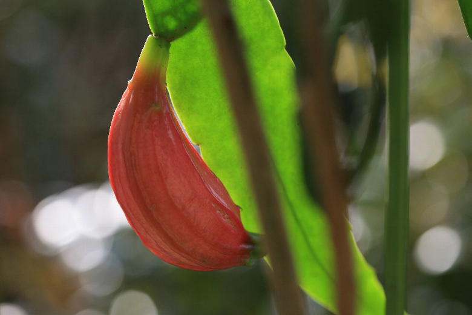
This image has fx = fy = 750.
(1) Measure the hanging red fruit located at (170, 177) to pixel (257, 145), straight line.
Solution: 2.9 cm
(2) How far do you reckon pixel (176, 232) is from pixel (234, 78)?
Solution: 3.7 cm
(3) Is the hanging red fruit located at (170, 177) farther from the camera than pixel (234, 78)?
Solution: Yes
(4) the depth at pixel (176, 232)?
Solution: 13.1 cm
